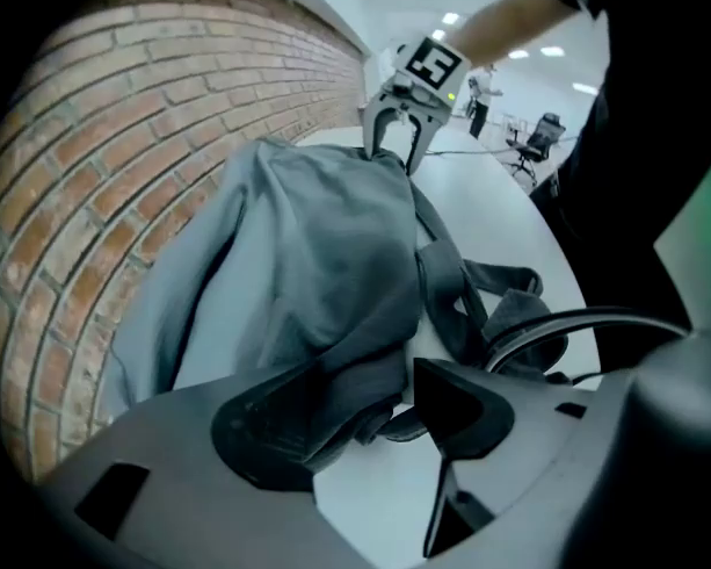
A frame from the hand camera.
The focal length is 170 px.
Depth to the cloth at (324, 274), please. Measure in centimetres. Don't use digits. Twelve centimetres.
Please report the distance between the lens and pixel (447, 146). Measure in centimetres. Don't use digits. Thirty-five centimetres.
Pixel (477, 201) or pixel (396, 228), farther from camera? Pixel (477, 201).
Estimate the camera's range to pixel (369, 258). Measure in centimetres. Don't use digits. Twelve centimetres.
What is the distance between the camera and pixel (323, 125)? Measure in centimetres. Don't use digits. Seventy-seven centimetres.
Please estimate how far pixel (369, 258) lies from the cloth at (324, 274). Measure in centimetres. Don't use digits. Three centimetres.
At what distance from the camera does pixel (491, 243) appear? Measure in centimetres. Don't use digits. Sixteen centimetres.
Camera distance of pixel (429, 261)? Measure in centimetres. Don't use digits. Thirteen centimetres.
